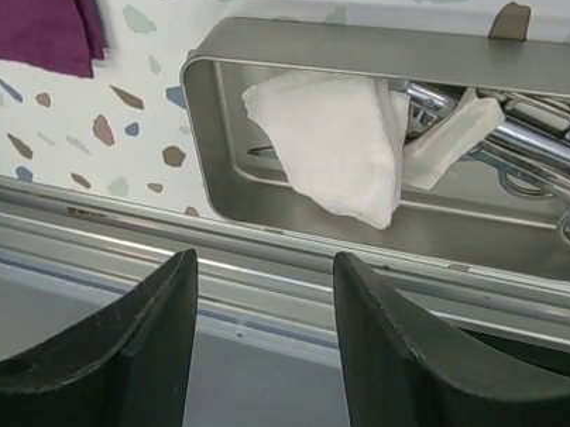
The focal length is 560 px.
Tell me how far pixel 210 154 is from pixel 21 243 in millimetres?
229

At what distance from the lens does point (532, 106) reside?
0.196 metres

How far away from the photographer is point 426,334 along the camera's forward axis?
0.089 meters

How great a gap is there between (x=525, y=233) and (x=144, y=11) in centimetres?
18.6

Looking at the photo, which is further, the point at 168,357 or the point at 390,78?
the point at 390,78

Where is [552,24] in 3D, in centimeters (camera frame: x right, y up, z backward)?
(8.6, 6.1, -17.8)

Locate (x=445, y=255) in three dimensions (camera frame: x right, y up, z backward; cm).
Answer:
(6.8, -1.8, -23.7)

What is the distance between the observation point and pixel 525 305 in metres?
0.287

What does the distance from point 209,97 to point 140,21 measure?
42mm

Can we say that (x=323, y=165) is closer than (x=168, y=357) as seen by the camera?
No

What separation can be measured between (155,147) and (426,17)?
0.150 metres

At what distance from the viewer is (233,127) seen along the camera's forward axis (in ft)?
0.826

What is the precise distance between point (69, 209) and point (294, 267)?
150 mm

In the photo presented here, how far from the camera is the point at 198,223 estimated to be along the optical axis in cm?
31.7

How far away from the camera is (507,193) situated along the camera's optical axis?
0.768 feet

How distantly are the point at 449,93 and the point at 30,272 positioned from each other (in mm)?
350

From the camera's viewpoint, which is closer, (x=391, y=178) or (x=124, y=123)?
(x=391, y=178)

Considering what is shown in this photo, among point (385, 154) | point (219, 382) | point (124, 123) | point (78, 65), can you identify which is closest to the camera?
point (385, 154)

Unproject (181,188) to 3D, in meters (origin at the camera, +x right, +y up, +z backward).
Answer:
(-0.056, 0.014, -0.298)

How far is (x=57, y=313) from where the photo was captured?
46.7 centimetres

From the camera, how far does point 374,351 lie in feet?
0.308

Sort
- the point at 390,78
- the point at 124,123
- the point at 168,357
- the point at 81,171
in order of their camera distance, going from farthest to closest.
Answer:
the point at 81,171 → the point at 124,123 → the point at 390,78 → the point at 168,357

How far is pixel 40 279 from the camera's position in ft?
1.398
